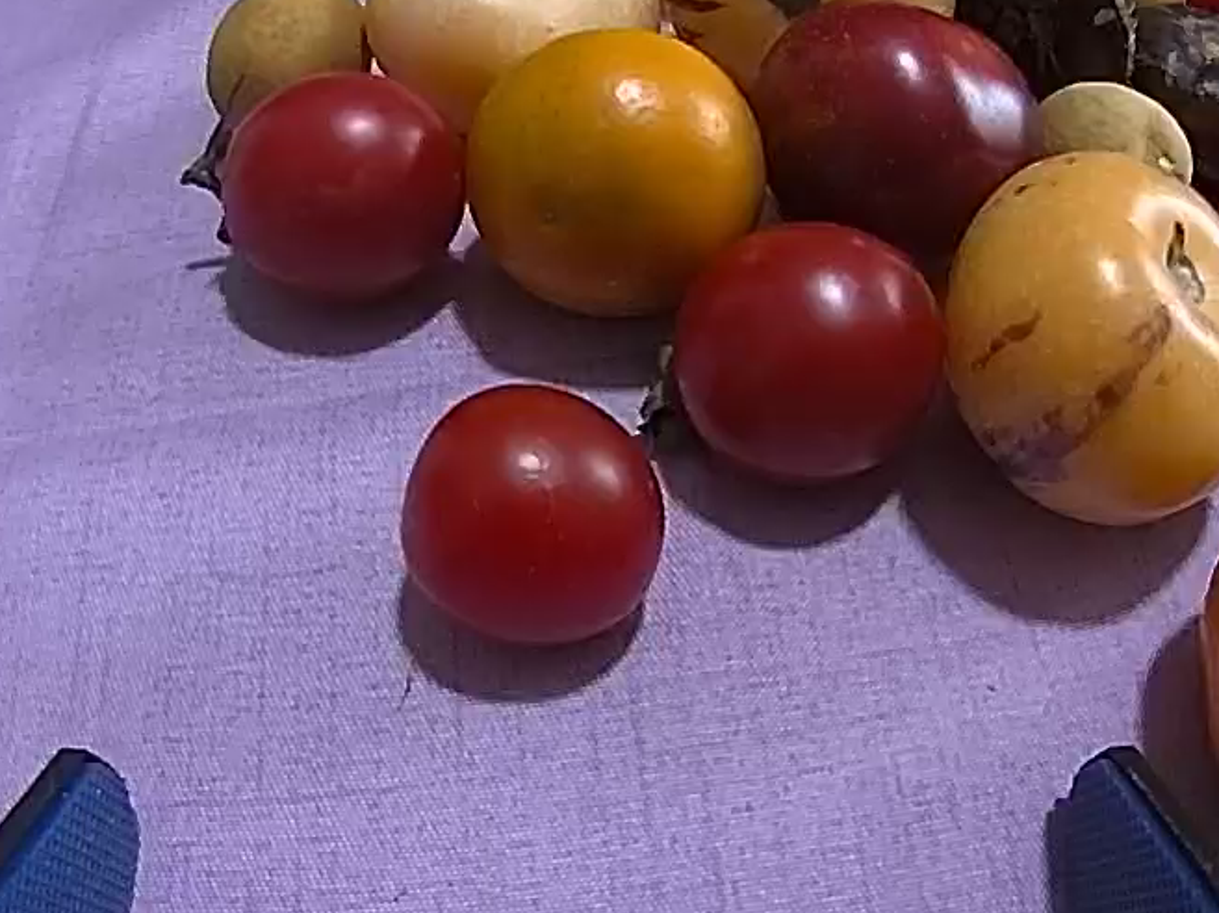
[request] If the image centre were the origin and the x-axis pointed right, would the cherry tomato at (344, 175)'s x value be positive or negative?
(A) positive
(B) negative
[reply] B
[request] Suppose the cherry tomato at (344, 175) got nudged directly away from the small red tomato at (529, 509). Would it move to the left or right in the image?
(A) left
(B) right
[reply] A
